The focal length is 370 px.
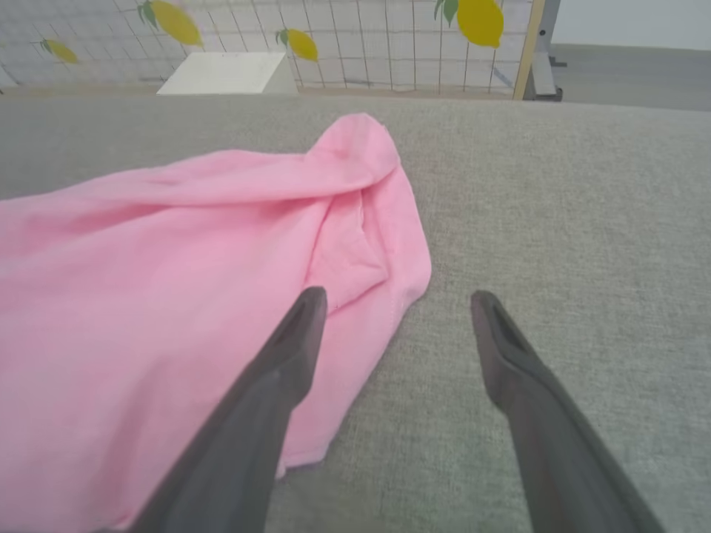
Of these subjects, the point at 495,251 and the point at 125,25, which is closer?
the point at 495,251

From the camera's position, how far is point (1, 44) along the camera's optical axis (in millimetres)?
882

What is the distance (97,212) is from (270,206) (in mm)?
74

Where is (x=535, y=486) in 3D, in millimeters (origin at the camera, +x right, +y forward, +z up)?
(33, 64, -41)

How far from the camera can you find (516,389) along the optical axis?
74 millimetres

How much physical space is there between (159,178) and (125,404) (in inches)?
4.06

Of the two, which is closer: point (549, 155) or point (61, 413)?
point (61, 413)

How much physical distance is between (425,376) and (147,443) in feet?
0.324

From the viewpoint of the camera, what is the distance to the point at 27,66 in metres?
0.927

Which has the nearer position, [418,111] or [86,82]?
[418,111]

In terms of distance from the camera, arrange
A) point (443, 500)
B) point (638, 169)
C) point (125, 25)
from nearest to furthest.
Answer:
point (443, 500) → point (638, 169) → point (125, 25)

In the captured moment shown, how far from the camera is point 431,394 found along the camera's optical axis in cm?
13.2

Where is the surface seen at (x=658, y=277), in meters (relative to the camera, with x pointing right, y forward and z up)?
(0.129, 0.143, -0.005)

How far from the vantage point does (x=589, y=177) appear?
0.597ft

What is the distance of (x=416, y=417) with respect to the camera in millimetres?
129

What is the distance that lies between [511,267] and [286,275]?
96mm

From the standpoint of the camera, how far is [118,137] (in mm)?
263

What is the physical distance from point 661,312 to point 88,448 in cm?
21.5

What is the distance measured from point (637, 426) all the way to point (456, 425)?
0.201 feet

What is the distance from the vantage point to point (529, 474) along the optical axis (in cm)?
6.7

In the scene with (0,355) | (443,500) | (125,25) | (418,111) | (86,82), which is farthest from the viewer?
(86,82)

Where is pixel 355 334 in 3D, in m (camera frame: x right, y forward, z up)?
(0.000, 0.140, -0.026)

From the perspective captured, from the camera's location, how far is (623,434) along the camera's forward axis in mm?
115
